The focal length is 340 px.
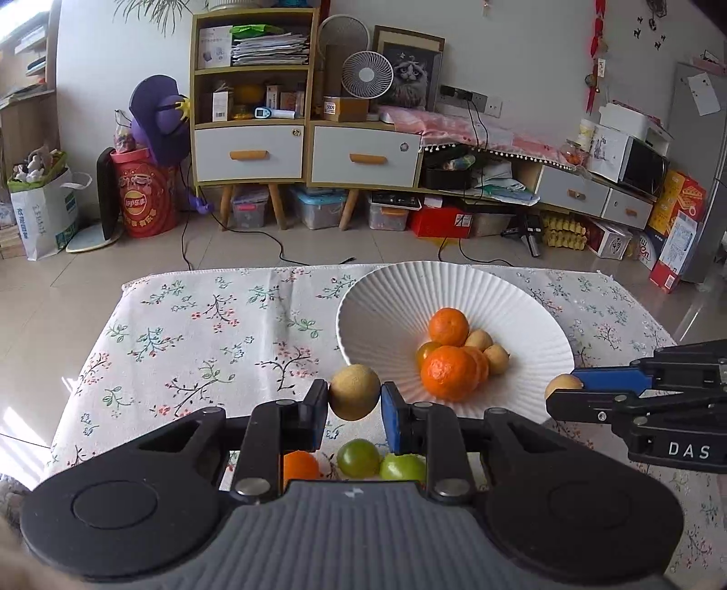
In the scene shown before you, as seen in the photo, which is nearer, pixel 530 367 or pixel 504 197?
pixel 530 367

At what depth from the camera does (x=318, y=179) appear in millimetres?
1077

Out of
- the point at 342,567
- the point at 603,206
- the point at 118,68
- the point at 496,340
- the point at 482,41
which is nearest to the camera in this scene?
the point at 342,567

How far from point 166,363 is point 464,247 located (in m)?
1.175

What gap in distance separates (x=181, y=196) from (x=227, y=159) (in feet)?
1.071

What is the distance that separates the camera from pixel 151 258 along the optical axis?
0.995m

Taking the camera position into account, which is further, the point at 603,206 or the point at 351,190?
the point at 603,206

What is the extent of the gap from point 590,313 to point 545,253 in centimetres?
107.8

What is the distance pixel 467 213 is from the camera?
123.7cm

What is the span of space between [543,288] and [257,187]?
1009mm

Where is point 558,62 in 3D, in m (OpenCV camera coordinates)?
(0.976, -1.180, 1.051)

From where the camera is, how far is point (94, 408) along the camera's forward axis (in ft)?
0.700

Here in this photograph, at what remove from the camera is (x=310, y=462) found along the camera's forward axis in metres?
0.191

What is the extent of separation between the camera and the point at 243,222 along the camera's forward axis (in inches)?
45.99

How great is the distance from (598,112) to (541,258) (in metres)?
0.950

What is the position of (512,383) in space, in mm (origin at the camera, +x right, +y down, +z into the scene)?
(132, 61, 255)

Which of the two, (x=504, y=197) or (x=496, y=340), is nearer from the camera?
(x=496, y=340)

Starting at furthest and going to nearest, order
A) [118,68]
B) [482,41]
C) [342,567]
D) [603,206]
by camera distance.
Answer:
[603,206]
[482,41]
[118,68]
[342,567]

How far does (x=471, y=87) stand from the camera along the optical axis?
1153 millimetres

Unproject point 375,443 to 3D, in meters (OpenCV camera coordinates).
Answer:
(0.016, 0.095, 0.230)

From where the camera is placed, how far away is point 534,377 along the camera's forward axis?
253mm

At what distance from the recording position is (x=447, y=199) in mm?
1228

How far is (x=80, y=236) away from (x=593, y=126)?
244.6 centimetres
